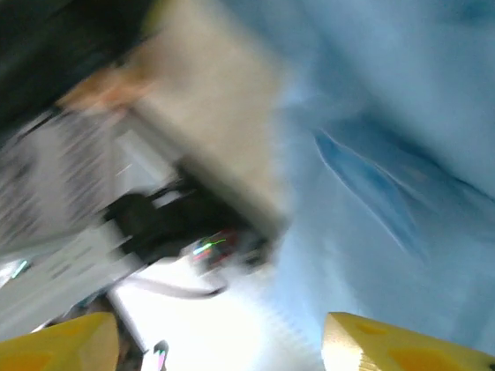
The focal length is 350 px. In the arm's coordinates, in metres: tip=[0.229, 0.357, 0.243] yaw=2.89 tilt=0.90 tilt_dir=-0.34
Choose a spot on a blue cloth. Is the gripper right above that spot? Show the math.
Blue cloth: pixel (387, 119)
Going straight down, the gripper lands at: (491, 169)
Error right in the image ≈ -0.075 m
Error up in the image ≈ 0.024 m
Image right, in the arm's axes = (cos(yaw), sin(yaw)) = (cos(2.89), sin(2.89)) = (-0.969, 0.249)
Image up, in the arm's axes = (-sin(yaw), cos(yaw)) = (-0.249, -0.969)
Move = error right × image right + error up × image up = -0.075 × (-0.969, 0.249) + 0.024 × (-0.249, -0.969) = (0.067, -0.042) m
Target = tip + move = (0.229, 0.357) + (0.067, -0.042) = (0.296, 0.315) m
Length of the move = √(0.067² + (-0.042)²) = 0.079 m
Lined up (within 0.02 m)? 0.079 ≥ 0.02, so no
